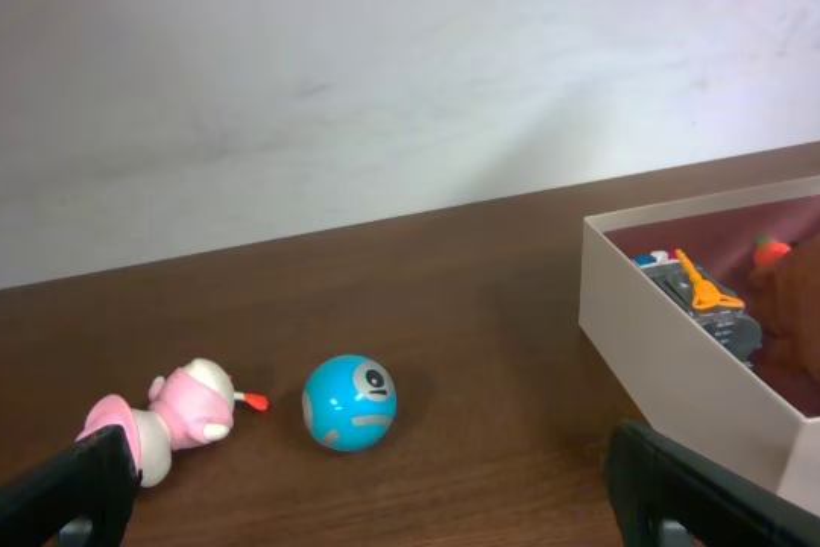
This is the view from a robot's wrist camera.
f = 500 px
estimated width of the blue ball	2.2 inches
distance between the pink toy @ (169, 433) and the blue ball @ (350, 403)	4.9 inches
